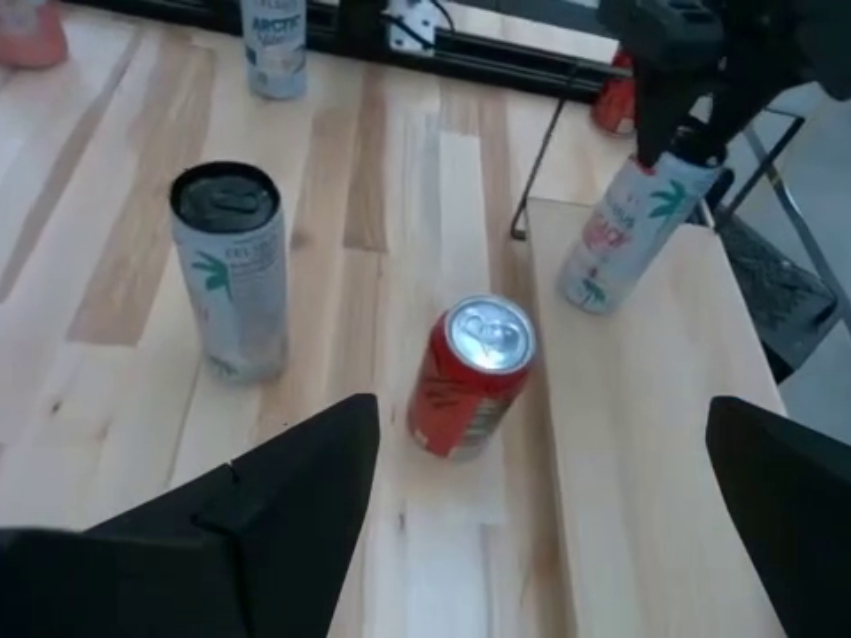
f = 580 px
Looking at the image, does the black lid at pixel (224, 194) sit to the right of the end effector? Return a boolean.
false
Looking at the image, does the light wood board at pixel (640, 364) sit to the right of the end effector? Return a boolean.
true
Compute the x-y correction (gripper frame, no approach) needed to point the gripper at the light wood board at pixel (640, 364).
The gripper should go 10.4 centimetres right and 13.2 centimetres down.
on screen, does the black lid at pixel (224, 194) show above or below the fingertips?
The black lid at pixel (224, 194) appears above the fingertips in the camera image.
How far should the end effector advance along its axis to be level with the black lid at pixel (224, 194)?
Still 21.0 centimetres.
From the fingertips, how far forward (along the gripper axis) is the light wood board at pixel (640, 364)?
Approx. 31.0 centimetres.
